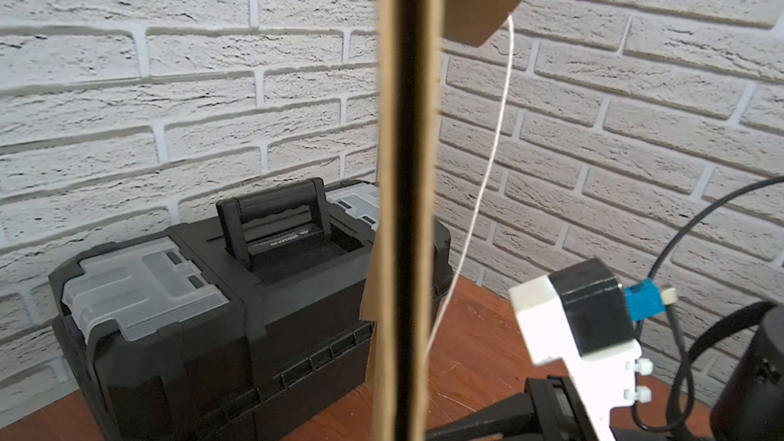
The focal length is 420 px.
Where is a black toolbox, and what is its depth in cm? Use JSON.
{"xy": [215, 337], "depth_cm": 34.4}
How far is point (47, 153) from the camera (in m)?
0.42
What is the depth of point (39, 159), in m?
0.42
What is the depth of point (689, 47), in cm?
50.9
